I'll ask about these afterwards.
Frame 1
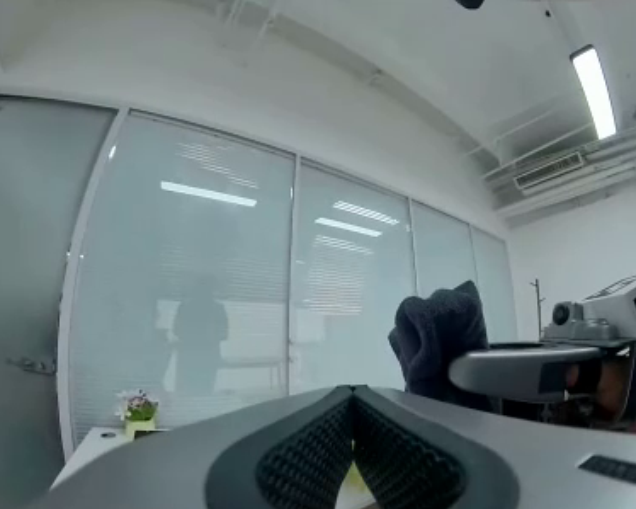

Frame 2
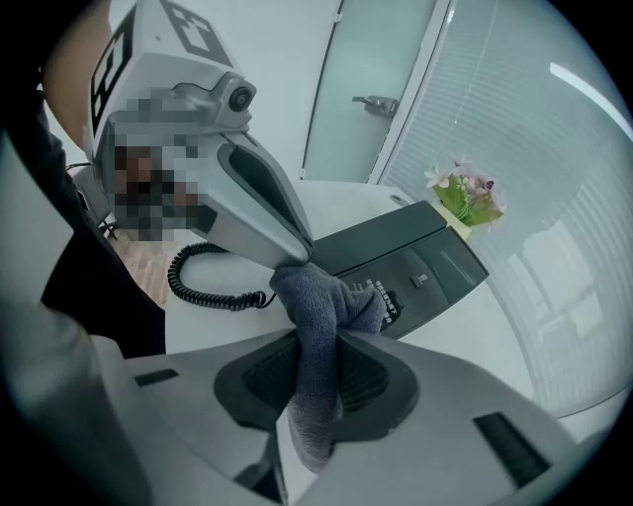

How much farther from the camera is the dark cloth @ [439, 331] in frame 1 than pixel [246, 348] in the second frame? 8 centimetres
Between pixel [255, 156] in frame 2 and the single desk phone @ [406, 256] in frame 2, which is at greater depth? the single desk phone @ [406, 256] in frame 2
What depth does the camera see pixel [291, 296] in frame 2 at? approx. 10 centimetres
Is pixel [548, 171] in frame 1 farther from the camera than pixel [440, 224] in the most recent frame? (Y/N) Y
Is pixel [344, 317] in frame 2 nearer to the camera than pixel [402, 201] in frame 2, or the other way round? pixel [344, 317] in frame 2
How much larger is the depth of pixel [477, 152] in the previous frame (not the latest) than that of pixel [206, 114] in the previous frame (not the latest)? approx. 146 centimetres
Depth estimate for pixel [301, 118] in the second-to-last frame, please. approx. 169 centimetres
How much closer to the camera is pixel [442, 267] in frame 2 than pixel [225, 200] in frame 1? 122 centimetres
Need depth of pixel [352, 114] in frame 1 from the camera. approx. 195 centimetres
